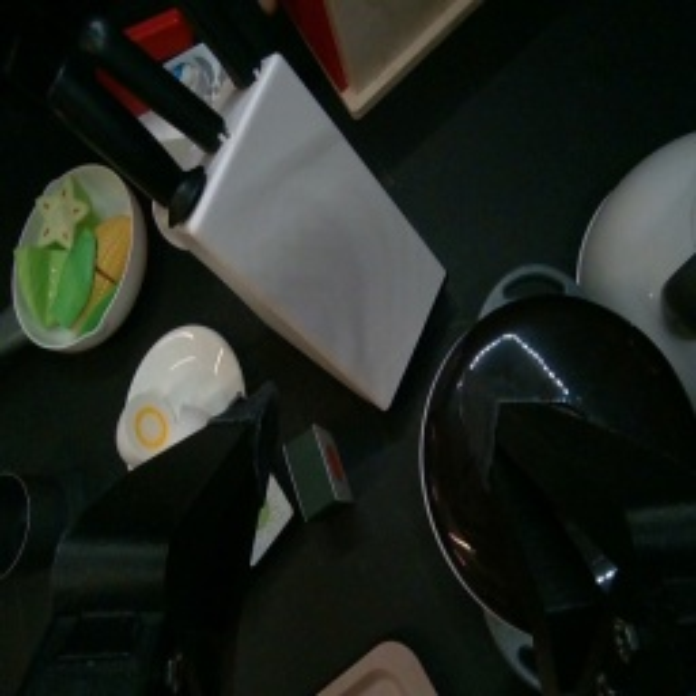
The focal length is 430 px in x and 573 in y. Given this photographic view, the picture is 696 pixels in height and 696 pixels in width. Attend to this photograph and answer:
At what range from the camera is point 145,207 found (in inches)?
14.26

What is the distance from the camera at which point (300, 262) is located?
0.215 m

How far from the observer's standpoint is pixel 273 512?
0.276 metres

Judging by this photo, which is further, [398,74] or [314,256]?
[398,74]

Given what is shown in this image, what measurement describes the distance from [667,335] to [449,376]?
0.368 feet

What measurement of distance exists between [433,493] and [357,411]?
0.310ft

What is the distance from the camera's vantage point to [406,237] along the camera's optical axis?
0.257 meters

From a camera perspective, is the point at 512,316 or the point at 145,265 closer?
the point at 512,316

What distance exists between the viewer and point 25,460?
357mm

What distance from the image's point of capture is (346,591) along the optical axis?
28.3 centimetres

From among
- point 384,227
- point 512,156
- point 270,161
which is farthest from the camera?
point 512,156

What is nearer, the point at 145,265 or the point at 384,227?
the point at 384,227

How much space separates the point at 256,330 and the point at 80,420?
0.163 m

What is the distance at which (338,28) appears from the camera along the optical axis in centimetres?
28.5

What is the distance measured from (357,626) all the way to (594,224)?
24.4 cm

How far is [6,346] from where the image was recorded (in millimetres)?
330

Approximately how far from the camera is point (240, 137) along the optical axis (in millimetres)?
181

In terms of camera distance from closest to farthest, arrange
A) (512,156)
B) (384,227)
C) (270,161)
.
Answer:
(270,161) → (384,227) → (512,156)

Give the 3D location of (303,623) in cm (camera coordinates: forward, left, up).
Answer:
(28.5, 3.2, -14.0)

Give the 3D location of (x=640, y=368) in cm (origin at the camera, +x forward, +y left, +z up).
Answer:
(21.3, -14.6, -0.9)

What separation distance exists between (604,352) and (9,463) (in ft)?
1.478

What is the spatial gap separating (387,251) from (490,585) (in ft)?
0.470

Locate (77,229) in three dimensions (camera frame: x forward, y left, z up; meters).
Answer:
(0.331, 0.214, 0.068)
